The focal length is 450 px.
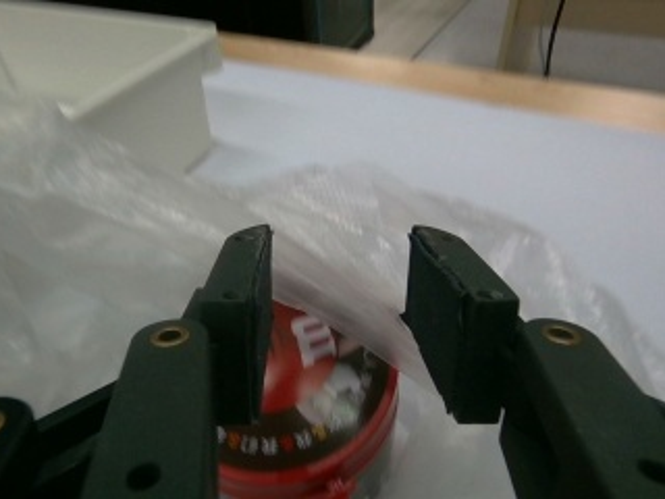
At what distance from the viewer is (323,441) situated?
10.4cm

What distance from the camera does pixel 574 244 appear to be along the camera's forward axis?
0.239 meters

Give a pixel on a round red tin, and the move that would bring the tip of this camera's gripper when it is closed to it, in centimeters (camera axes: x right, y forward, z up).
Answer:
[323,437], offset (-0.7, -0.8, -3.7)

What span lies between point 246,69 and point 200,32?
5.93 inches

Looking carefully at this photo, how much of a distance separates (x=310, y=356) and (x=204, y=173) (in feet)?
0.734

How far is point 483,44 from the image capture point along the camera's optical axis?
1.994 m

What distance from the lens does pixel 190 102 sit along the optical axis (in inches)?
11.22

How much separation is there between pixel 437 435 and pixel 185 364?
0.133 meters

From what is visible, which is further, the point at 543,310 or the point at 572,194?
the point at 572,194

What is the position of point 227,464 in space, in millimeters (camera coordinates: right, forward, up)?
(-24, 102, -49)

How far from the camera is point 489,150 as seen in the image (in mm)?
304

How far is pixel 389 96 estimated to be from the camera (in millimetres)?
367

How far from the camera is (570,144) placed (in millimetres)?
303

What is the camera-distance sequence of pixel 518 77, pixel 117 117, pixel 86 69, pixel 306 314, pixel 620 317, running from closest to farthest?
pixel 306 314
pixel 620 317
pixel 117 117
pixel 86 69
pixel 518 77

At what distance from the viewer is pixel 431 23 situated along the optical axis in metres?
2.222

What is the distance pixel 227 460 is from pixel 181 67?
23.6 cm

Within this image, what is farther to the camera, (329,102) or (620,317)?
(329,102)

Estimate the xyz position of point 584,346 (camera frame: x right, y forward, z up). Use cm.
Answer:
(3.7, 6.8, -1.4)
